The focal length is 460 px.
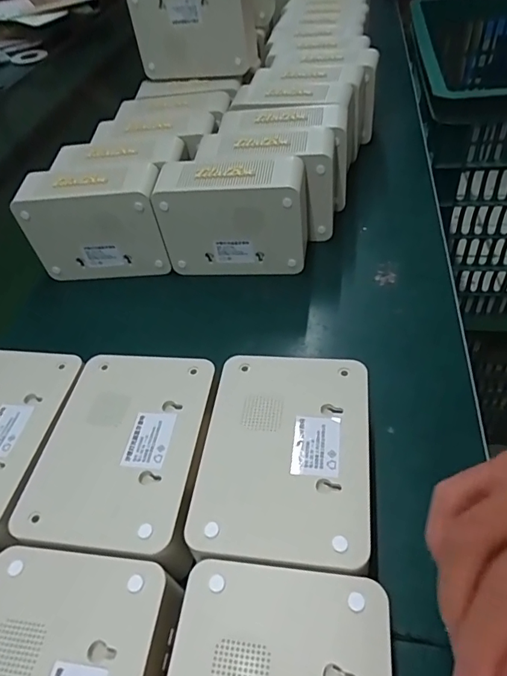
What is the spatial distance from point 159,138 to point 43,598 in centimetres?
42.4

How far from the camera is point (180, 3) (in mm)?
526

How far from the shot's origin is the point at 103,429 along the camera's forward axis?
0.32 metres

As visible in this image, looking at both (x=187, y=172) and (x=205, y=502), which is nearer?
(x=205, y=502)

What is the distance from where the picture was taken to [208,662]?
0.727 feet

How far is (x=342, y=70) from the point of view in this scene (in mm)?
551

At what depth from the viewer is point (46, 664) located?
8.98 inches

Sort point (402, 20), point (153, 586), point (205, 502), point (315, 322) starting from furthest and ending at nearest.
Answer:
1. point (402, 20)
2. point (315, 322)
3. point (205, 502)
4. point (153, 586)

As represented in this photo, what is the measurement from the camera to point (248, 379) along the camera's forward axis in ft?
1.08

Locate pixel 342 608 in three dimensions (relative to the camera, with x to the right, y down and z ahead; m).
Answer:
(0.044, 0.134, 0.231)

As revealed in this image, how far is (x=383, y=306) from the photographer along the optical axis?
439mm

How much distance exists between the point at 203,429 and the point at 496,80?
3.287 ft

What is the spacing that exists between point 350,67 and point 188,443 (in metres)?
0.49

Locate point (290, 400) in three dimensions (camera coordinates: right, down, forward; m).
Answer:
(0.025, 0.043, 0.314)

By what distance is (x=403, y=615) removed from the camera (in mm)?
272

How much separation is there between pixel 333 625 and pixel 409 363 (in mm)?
223

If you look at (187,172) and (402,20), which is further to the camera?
(402,20)

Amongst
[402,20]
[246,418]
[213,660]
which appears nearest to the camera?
[213,660]

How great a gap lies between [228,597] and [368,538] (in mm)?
80

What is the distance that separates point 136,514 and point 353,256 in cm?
33.1

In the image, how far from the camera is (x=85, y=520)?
0.28m

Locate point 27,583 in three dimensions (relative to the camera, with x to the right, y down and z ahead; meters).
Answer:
(-0.123, 0.134, 0.254)

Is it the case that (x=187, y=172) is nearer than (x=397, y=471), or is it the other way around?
(x=397, y=471)
